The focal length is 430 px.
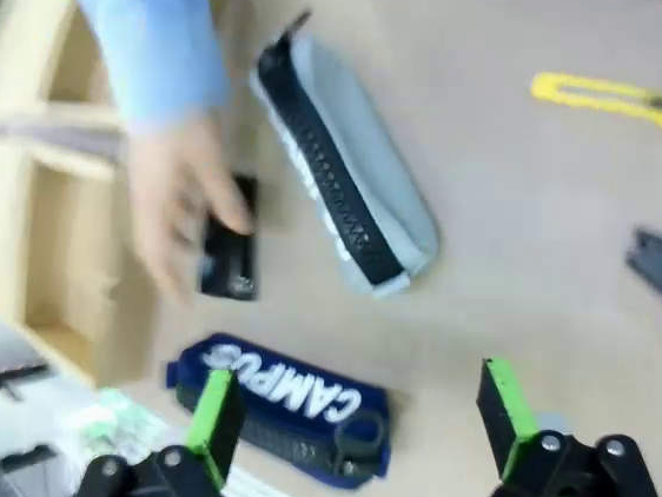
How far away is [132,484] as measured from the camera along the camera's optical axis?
8.8cm

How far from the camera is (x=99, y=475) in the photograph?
0.083 meters

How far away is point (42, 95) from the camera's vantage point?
0.429 meters

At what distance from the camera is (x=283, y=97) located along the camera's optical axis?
0.296 m

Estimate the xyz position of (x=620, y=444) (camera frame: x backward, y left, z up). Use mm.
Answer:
(-80, -71, -47)

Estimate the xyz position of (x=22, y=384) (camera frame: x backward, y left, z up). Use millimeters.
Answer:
(-582, 536, -230)

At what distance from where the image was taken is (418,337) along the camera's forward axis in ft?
1.152

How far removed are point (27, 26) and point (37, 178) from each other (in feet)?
0.799

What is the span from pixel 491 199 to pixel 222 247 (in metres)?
0.246

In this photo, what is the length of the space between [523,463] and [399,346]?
27.7cm

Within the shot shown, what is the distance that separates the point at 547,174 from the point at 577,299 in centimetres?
10.3

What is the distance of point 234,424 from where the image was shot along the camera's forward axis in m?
0.124

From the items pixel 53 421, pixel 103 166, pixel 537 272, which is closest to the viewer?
pixel 537 272

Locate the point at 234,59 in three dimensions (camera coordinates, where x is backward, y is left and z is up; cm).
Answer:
(-42.3, 10.3, 20.3)

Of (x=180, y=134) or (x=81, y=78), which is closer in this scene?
(x=180, y=134)

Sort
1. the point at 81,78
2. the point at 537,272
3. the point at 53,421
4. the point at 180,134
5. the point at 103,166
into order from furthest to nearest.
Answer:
the point at 53,421, the point at 81,78, the point at 103,166, the point at 537,272, the point at 180,134

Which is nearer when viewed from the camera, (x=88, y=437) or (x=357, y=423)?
(x=357, y=423)

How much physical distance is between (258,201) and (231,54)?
17.0 cm

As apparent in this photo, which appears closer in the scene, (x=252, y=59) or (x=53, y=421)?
(x=252, y=59)

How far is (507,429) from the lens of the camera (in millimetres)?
101

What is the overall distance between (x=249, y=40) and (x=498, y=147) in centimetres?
27.8

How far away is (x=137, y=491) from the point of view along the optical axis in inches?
3.37

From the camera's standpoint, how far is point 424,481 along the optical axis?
345mm
